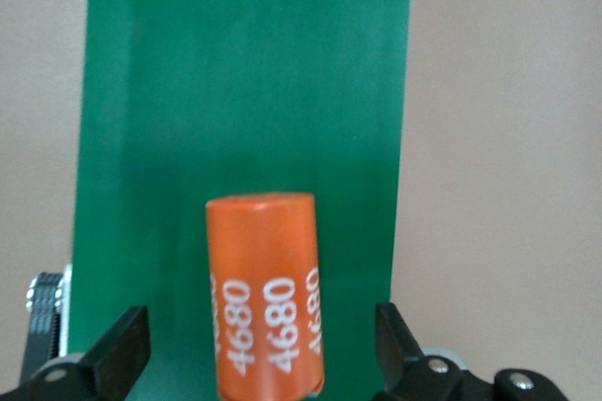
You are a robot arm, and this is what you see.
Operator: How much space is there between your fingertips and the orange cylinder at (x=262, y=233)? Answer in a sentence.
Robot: The straight-line distance between the gripper tips and the orange cylinder at (x=262, y=233) is 4.9 cm.
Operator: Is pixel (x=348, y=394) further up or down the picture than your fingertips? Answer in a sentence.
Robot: Pixel (x=348, y=394) is further down in the picture.
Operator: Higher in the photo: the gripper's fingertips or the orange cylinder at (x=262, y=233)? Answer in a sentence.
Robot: In the photo, the orange cylinder at (x=262, y=233) appears higher than the gripper's fingertips.
